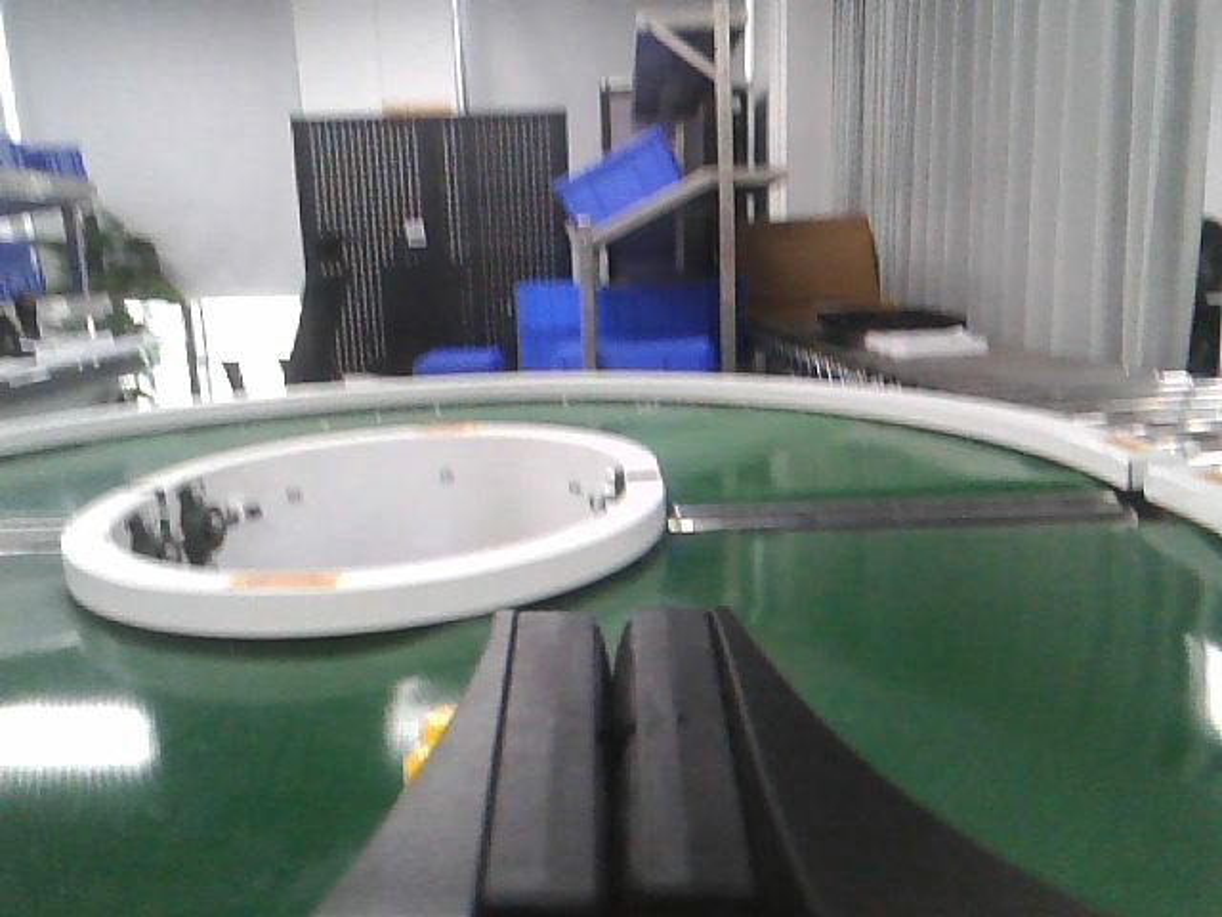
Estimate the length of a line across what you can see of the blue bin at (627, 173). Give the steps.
True size: about 34.0 cm
Endpoints: (566, 207), (671, 150)
Apparent size = sqrt((671 - 566)^2 + (207 - 150)^2) = 119 px
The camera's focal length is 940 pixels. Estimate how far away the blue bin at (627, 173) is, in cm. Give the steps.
Distance from the camera = focal length * true size / apparent size = 940 * 34.0 / 119 = 268.6 cm
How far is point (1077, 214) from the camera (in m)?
2.475
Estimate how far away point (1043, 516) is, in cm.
91.3
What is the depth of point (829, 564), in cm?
79.6
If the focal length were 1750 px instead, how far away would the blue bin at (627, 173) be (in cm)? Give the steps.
Distance from the camera = focal length * true size / apparent size = 1750 * 34.0 / 119 = 500.0 cm
